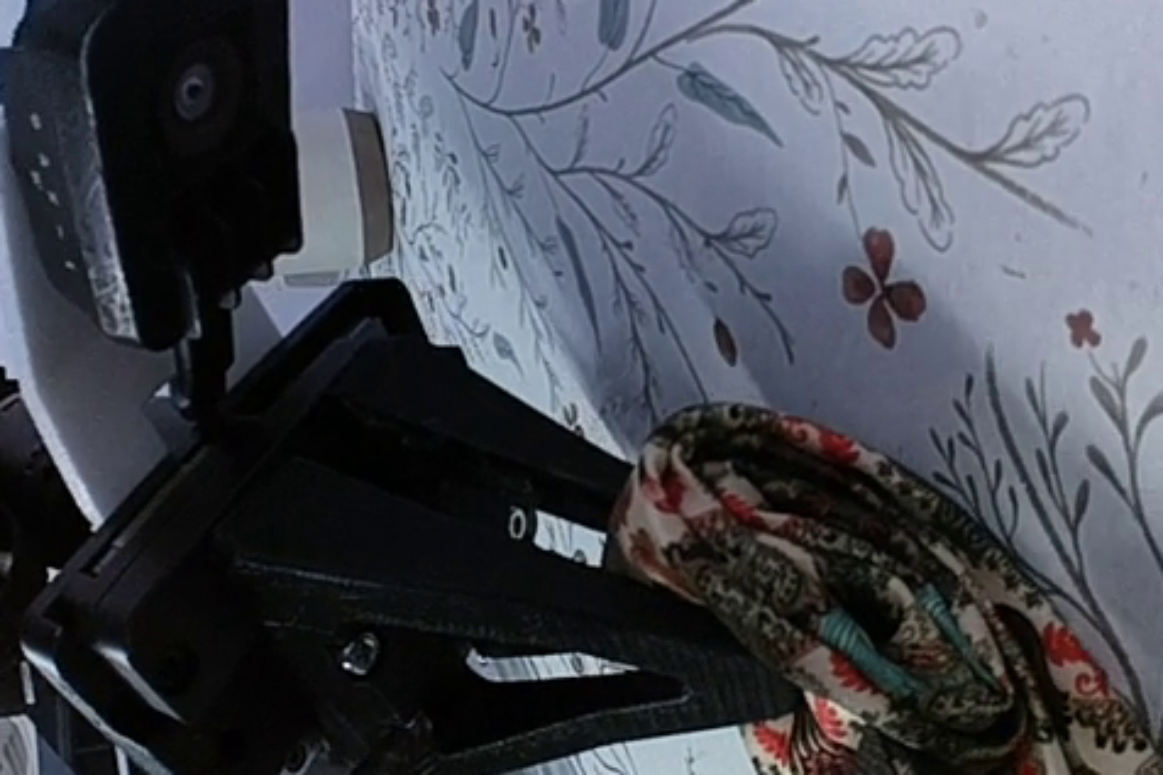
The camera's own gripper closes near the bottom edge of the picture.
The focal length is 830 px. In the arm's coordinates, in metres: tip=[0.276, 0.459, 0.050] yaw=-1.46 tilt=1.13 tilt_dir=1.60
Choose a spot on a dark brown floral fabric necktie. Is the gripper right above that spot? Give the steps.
Dark brown floral fabric necktie: pixel (961, 734)
Going straight down, the gripper lands at: (774, 706)
Offset right in the picture ≈ 0.024 m
Offset up in the picture ≈ 0.011 m, after correcting for the viewing angle (in raw pixels, the point is below the landing spot)
Picture right, in the arm's axes = (cos(yaw), sin(yaw)) = (cos(-1.46), sin(-1.46)) = (0.111, -0.994)
Picture up, in the arm's axes = (-sin(yaw), cos(yaw)) = (0.994, 0.111)
Move = offset right × picture right + offset up × picture up = 0.024 × (0.111, -0.994) + 0.011 × (0.994, 0.111) = (0.014, -0.023) m
New position = tip + move = (0.276, 0.459) + (0.014, -0.023) = (0.290, 0.436) m
Length of the move = √(0.014² + (-0.023)²) = 0.027 m
Lined up (within 0.02 m)? 0.027 ≥ 0.02, so no
